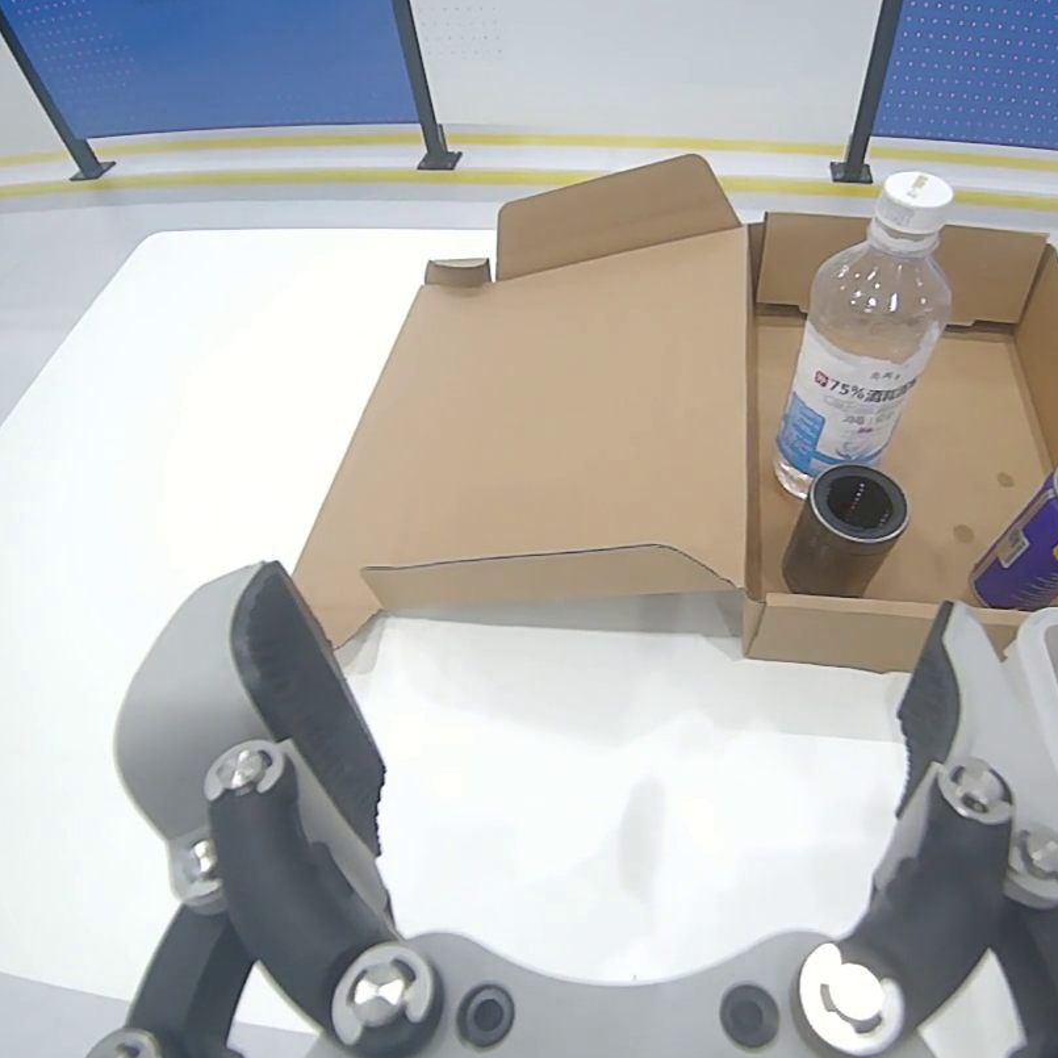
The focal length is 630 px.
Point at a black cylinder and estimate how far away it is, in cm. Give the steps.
Location: (854, 517)
Edges: (800, 516), (887, 550)
Size in the image = √((887 − 800)² + (550 − 516)²) = 93 px
Physical size ≈ 4.5 cm
Depth = focal length × physical size / size in the image = 630 × 4.5 / 93 = 30.5 cm
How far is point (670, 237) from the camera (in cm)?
46.8
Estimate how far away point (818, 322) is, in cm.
30.8
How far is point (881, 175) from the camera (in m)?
2.104
